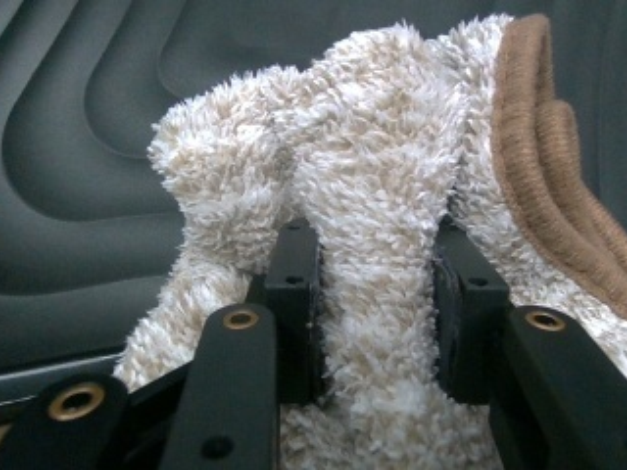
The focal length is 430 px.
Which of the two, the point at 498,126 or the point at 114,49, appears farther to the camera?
the point at 114,49

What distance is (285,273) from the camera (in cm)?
8.7

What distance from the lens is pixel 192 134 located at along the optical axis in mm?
110

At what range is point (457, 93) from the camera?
0.11 metres

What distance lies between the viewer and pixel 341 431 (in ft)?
0.29

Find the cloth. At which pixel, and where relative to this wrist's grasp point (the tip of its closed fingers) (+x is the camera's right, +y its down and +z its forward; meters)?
(371, 196), offset (0.002, -0.018, -0.010)

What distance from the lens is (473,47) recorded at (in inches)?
4.42

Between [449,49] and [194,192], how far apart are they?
79 millimetres

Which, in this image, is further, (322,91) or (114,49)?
(114,49)

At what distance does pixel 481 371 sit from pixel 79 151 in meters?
0.13

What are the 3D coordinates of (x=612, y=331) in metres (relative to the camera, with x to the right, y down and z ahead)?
(0.066, 0.022, 0.092)

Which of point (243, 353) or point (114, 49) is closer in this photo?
point (243, 353)

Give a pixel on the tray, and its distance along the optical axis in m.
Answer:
(36,167), 0.137 m

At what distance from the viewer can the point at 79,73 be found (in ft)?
0.47

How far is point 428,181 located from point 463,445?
5.8 centimetres

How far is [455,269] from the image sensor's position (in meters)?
0.09

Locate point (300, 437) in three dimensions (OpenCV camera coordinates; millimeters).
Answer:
(-3, 42, 88)

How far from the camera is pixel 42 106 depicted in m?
0.14
